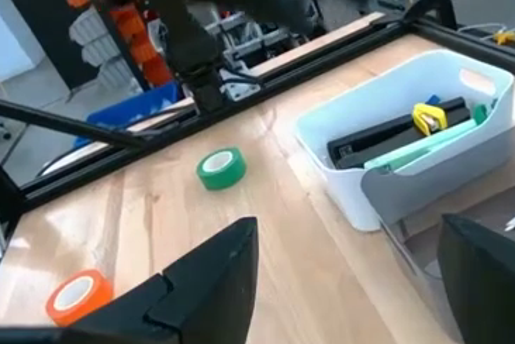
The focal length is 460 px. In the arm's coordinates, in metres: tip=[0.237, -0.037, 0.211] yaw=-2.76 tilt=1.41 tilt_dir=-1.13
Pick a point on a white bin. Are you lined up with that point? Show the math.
White bin: pixel (337, 186)
Spot straight below the gripper: below the image
Error right in the image ≈ -0.037 m
Error up in the image ≈ 0.254 m
Image right, in the arm's axes = (cos(yaw), sin(yaw)) = (cos(-2.76), sin(-2.76)) = (-0.928, -0.372)
Image up, in the arm's axes = (-sin(yaw), cos(yaw)) = (0.372, -0.928)
Move = error right · image right + error up · image up = -0.037 · (-0.928, -0.372) + 0.254 · (0.372, -0.928) = (0.129, -0.222) m
Target = tip + move = (0.237, -0.037) + (0.129, -0.222) = (0.366, -0.259) m
Distance to move = √(0.129² + (-0.222)²) = 0.257 m
Lined up (within 0.02 m)? 0.257 ≥ 0.02, so no
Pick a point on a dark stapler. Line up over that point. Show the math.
Dark stapler: pixel (393, 137)
Spot straight below the gripper: below the image
Error right in the image ≈ 0.025 m
Error up in the image ≈ 0.347 m
Image right, in the arm's axes = (cos(yaw), sin(yaw)) = (cos(-2.76), sin(-2.76)) = (-0.928, -0.372)
Image up, in the arm's axes = (-sin(yaw), cos(yaw)) = (0.372, -0.928)
Move = error right · image right + error up · image up = 0.025 · (-0.928, -0.372) + 0.347 · (0.372, -0.928) = (0.106, -0.331) m
Target = tip + move = (0.237, -0.037) + (0.106, -0.331) = (0.343, -0.368) m
Distance to move = √(0.106² + (-0.331)²) = 0.348 m
Lined up before the move (within 0.02 m)? 0.348 ≥ 0.02, so no
